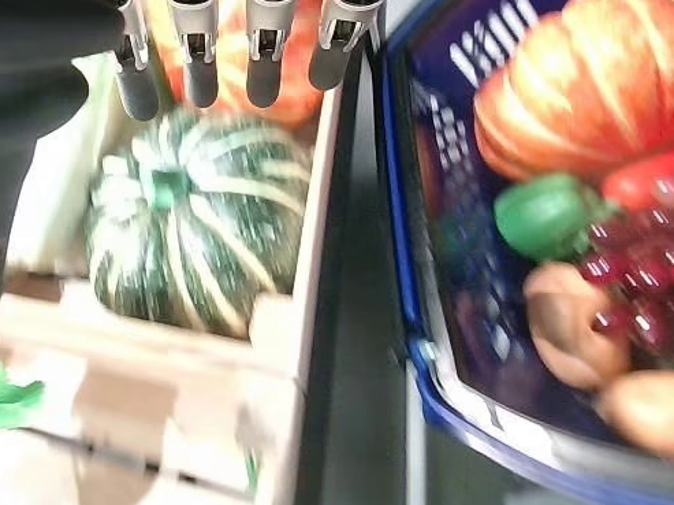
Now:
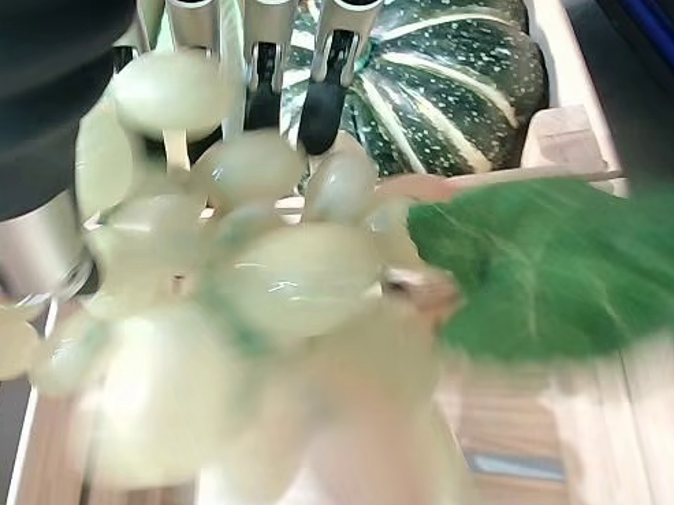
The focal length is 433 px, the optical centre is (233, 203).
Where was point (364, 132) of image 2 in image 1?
[150, 268]
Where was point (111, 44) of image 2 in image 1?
on the gripper
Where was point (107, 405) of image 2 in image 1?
out of view
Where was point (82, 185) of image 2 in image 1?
out of view
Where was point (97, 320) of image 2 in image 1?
out of view
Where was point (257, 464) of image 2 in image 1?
out of view
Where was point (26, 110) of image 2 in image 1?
on the gripper
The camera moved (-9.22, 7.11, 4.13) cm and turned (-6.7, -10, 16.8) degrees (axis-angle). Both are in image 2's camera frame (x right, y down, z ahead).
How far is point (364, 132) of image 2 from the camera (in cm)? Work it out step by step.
Match in image 1: (150, 268)
Lens distortion: small
Without the rotation = (150, 268) rotated by (6.7, 10, -16.8) degrees = (240, 227)
Shift in x = 240 - 364 = -124 px
Pixels from centre = 240 - 233 = 7 px
Depth = (focal length * move right - pixels from centre * move ahead) / shift = (433 * (-9.22) - 7 * 4.13) / (-124) = (-3992.26 - 28.91) / (-124) = -4021.17 / (-124) = 32.4 cm
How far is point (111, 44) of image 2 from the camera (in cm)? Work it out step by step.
Match in image 1: it moves with the camera, so can't triangulate
Estimated depth ≈ 6.2 cm
